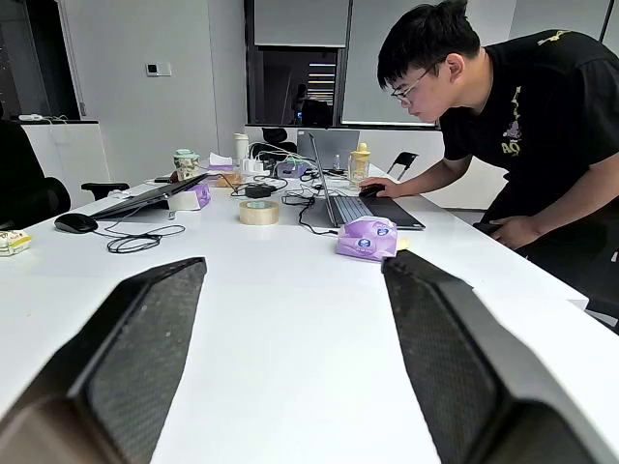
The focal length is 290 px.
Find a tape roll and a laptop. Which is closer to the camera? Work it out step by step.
Tape roll: pixel (258, 212), depth ~ 75.7 cm
Laptop: pixel (353, 198), depth ~ 99.9 cm
Depths: 75.7 < 99.9
Closer to the camera: tape roll
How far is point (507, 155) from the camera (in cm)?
79.6
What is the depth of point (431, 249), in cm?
64.1
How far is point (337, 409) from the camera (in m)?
0.283
